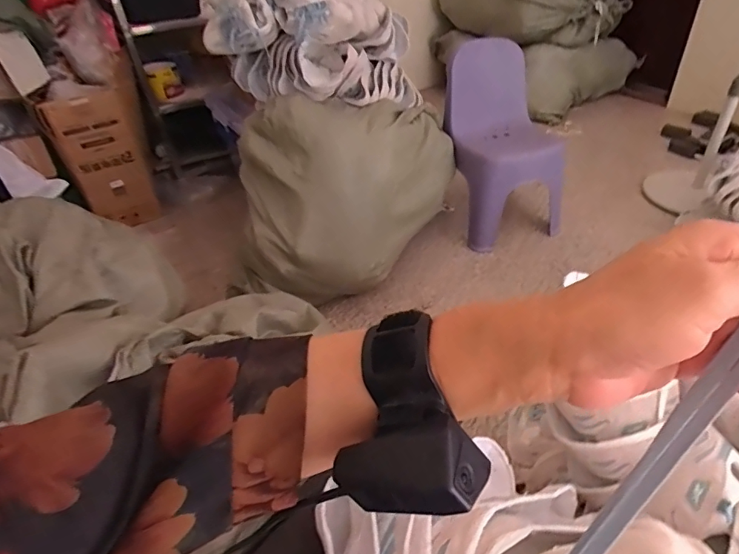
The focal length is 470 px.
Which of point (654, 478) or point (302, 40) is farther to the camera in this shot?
point (302, 40)

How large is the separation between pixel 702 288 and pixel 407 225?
1.23 metres

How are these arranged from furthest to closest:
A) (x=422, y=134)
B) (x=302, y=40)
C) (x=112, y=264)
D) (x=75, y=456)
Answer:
1. (x=422, y=134)
2. (x=302, y=40)
3. (x=112, y=264)
4. (x=75, y=456)

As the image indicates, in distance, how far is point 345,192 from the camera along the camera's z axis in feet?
3.94

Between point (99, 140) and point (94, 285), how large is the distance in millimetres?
908

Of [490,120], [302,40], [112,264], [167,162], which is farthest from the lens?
[167,162]

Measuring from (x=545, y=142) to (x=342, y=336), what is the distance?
4.727ft

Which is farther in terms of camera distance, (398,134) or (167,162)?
(167,162)

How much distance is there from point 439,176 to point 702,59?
5.234 ft

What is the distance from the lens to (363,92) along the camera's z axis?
1.28 meters

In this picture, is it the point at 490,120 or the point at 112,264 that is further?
the point at 490,120

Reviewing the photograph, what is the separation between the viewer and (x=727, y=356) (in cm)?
19.3

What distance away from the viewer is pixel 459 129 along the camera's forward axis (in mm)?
1474

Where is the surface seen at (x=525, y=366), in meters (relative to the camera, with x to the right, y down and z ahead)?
(0.068, 0.039, 0.197)

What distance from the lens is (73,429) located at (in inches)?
9.33

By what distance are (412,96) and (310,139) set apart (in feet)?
1.20

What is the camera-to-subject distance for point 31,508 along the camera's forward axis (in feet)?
0.68

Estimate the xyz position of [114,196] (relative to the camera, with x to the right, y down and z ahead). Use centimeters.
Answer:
(-91.6, -29.2, 179.7)

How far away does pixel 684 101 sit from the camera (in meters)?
2.12

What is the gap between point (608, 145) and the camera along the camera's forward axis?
2.01 m

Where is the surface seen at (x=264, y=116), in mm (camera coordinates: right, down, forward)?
(-255, -397, 1192)

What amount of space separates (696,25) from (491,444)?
2355 mm

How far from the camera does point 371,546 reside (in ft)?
1.43
